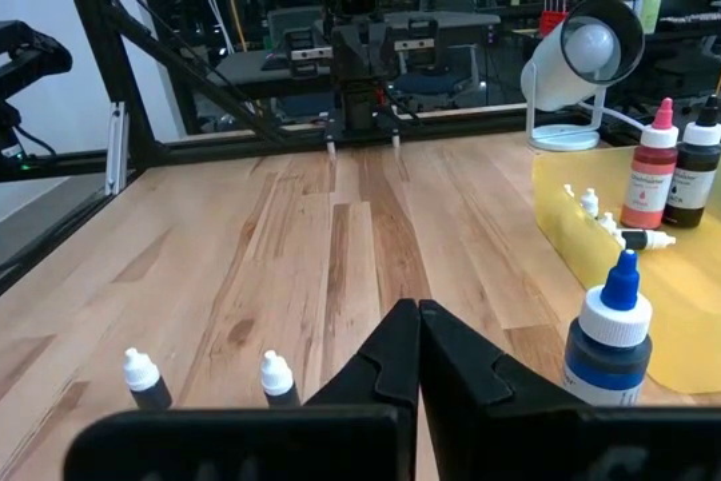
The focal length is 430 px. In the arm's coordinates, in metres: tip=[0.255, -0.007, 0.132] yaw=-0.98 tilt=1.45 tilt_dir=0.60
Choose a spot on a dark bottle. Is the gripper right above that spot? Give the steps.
Dark bottle: pixel (696, 174)
Where the gripper would land: below the picture
Offset right in the picture ≈ 0.272 m
Offset up in the picture ≈ 0.285 m
Picture right, in the arm's axes = (cos(yaw), sin(yaw)) = (cos(-0.98), sin(-0.98)) = (0.557, -0.830)
Picture up, in the arm's axes = (-sin(yaw), cos(yaw)) = (0.830, 0.557)
Move = offset right × picture right + offset up × picture up = 0.272 × (0.557, -0.830) + 0.285 × (0.830, 0.557) = (0.388, -0.067) m
Goal = tip + move = (0.255, -0.007) + (0.388, -0.067) = (0.643, -0.074) m
Length of the move = √(0.388² + (-0.067)²) = 0.394 m
Lined up (within 0.02 m)? 0.394 ≥ 0.02, so no
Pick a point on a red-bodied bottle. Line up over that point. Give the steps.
Red-bodied bottle: pixel (650, 170)
Where the gripper would land: below the picture
Offset right in the picture ≈ 0.232 m
Offset up in the picture ≈ 0.288 m
Picture right, in the arm's axes = (cos(yaw), sin(yaw)) = (cos(-0.98), sin(-0.98)) = (0.557, -0.830)
Picture up, in the arm's axes = (-sin(yaw), cos(yaw)) = (0.830, 0.557)
Move = offset right × picture right + offset up × picture up = 0.232 × (0.557, -0.830) + 0.288 × (0.830, 0.557) = (0.368, -0.032) m
Goal = tip + move = (0.255, -0.007) + (0.368, -0.032) = (0.623, -0.039) m
Length of the move = √(0.368² + (-0.032)²) = 0.369 m
Lined up to begin with (within 0.02 m)? 0.369 ≥ 0.02, so no
